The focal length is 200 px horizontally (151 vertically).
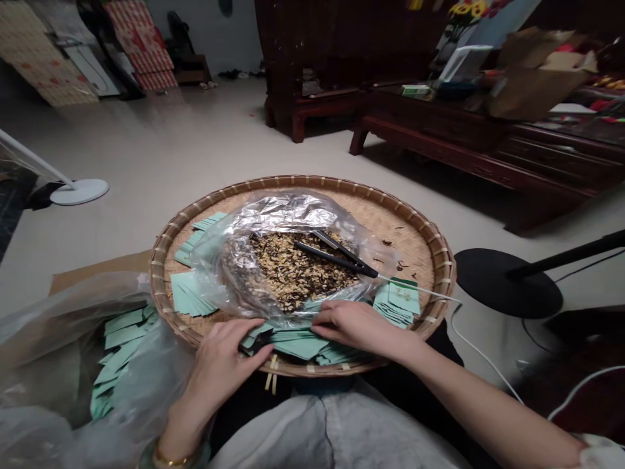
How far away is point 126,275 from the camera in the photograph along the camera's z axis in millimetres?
395

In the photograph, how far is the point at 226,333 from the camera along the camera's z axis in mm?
270

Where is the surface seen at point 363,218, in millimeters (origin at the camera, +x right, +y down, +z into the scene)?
(151, -67, 653)

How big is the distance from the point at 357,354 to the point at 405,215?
462mm

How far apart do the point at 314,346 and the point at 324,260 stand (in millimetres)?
184

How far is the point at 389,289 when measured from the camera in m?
0.439

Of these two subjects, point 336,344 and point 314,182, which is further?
point 314,182

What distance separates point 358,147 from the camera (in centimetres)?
171.5

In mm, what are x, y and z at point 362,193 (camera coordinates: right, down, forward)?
(156, -174, 685)

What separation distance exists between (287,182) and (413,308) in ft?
1.920

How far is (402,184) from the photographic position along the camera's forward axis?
66.73 inches

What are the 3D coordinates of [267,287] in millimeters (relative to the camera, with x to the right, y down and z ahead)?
(-81, 125, 354)

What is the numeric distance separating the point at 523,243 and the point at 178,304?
1712mm

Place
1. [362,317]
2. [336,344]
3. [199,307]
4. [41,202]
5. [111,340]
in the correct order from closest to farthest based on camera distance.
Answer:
[362,317] → [336,344] → [199,307] → [111,340] → [41,202]

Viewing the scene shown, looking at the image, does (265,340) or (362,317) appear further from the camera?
(265,340)

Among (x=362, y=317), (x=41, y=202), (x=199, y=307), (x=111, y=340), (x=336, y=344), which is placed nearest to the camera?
(x=362, y=317)

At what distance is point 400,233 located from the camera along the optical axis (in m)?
0.604

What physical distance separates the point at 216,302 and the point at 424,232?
1.743 feet

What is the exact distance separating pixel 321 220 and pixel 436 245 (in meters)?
0.318

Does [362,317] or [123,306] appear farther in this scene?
[123,306]

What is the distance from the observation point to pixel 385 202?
650 mm

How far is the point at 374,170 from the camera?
1823mm

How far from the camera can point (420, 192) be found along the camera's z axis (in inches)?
64.83
